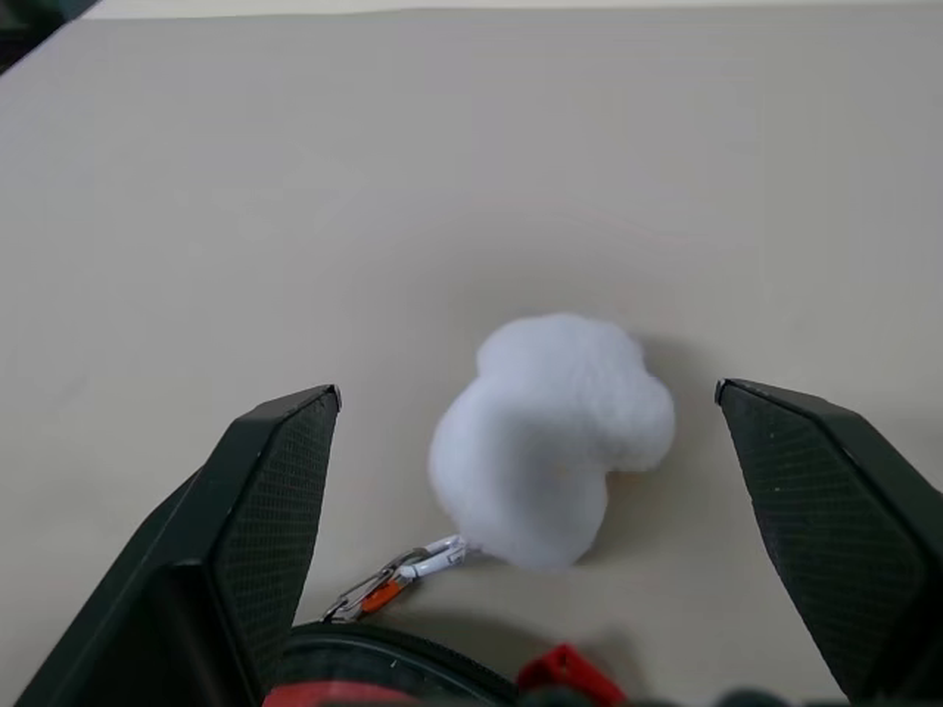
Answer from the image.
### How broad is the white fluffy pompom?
roughly 4.4 cm

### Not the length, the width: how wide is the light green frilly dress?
This photo doesn't show any light green frilly dress.

